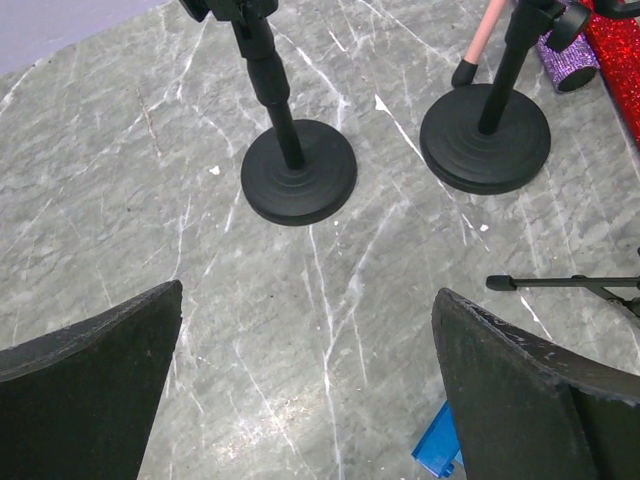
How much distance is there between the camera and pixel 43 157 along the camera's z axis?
468 millimetres

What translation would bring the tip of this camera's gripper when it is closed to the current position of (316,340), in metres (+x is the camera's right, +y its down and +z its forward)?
(0.002, 0.063, 0.202)

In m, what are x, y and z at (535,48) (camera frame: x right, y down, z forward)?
(0.220, -0.195, 0.436)

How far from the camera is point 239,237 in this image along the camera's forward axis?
39.7 centimetres

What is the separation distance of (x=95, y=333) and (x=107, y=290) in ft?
1.09

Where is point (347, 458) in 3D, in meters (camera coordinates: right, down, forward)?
(0.020, 0.160, 0.314)

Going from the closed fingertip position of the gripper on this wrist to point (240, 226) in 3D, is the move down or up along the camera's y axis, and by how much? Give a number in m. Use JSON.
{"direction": "up", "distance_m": 0.031}

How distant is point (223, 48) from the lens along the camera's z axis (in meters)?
0.49

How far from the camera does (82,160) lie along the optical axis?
45.9 cm

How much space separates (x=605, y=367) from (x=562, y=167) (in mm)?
353

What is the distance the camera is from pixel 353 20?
48.5 cm

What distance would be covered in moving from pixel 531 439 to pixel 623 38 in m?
0.44

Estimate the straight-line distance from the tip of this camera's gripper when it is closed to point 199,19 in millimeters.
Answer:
175

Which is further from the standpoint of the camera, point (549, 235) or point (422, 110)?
point (422, 110)

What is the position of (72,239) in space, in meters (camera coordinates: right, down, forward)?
(-0.242, 0.000, 0.421)

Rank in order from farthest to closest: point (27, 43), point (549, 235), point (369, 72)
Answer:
point (27, 43) → point (369, 72) → point (549, 235)

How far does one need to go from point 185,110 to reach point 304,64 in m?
0.14

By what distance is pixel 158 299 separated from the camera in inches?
5.04

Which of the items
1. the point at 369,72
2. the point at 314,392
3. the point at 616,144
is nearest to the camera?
the point at 314,392

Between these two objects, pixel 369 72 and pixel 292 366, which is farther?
pixel 369 72

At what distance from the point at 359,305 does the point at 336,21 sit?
329mm

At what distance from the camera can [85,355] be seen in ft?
0.29

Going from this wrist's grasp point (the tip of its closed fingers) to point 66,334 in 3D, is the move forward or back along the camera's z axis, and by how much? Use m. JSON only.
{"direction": "back", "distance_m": 0.053}

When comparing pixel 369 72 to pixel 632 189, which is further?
pixel 369 72

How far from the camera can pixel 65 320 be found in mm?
388

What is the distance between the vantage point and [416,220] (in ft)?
1.25

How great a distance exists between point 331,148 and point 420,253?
12.7 centimetres
